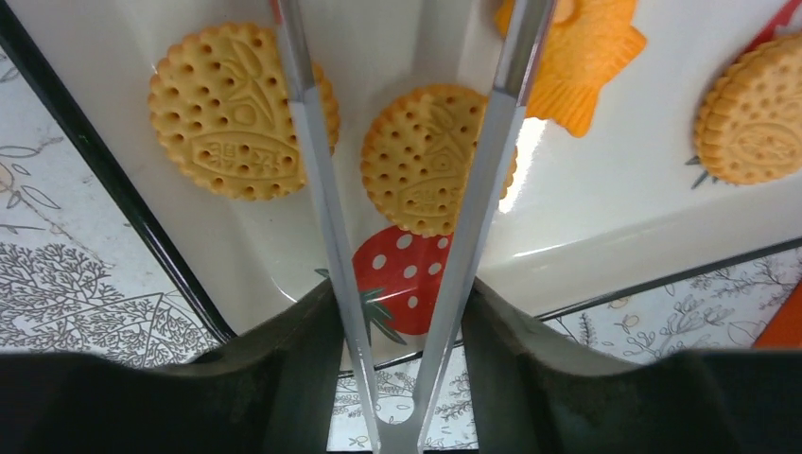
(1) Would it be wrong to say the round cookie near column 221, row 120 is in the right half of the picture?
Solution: yes
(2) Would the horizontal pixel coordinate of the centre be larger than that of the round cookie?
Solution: yes
